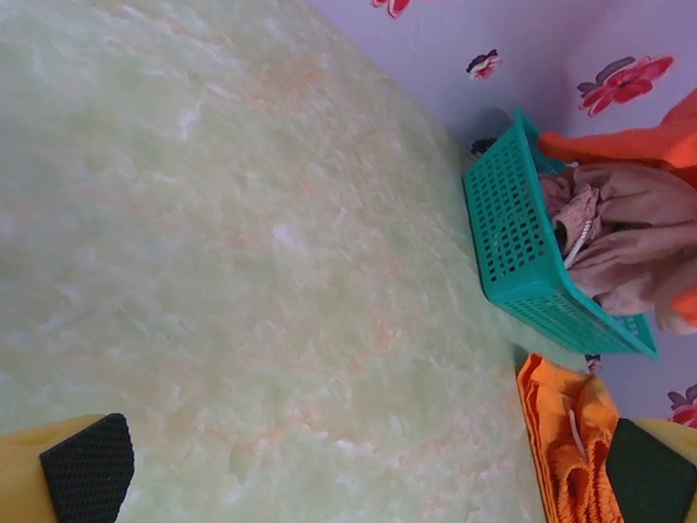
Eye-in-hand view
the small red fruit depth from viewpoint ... Not visible.
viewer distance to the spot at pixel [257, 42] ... 42.5 cm.
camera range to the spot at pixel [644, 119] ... 69.8 cm.
